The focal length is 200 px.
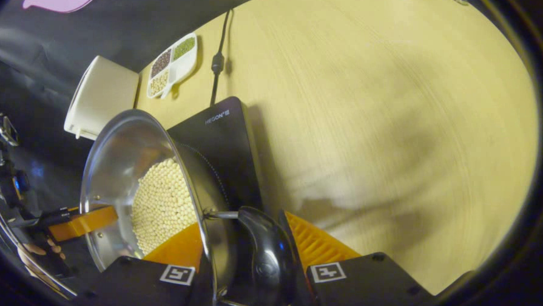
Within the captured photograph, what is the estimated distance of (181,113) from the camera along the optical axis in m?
0.321

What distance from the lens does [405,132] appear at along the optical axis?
174mm

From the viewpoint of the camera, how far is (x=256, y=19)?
307 mm

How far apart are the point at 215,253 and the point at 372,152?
0.581ft

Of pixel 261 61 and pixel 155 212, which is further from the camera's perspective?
pixel 261 61

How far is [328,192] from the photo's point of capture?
19.7cm

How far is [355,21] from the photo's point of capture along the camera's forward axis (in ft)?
0.716

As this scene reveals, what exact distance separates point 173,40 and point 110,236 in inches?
21.18

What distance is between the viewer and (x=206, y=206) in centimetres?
10.7

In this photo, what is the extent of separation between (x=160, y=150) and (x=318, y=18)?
33.5 cm

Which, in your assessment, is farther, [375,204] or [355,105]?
[355,105]

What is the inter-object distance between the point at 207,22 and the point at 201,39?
0.244ft

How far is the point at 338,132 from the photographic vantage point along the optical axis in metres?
0.206

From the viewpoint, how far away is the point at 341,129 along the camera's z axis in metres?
0.205

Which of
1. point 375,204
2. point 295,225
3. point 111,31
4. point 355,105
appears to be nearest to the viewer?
point 295,225

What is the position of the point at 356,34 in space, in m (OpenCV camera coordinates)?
(0.131, -0.189, 0.215)

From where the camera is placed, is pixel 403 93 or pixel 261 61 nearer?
pixel 403 93

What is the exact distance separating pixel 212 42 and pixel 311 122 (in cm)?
30.8

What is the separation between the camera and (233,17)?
1.117 feet

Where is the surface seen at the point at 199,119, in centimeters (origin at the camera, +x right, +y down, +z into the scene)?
(-8.7, -4.6, 22.2)

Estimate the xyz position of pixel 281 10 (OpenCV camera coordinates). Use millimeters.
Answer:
(30, -315, 286)

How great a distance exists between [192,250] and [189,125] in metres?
0.182

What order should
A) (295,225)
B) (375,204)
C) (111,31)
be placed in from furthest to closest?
1. (111,31)
2. (375,204)
3. (295,225)
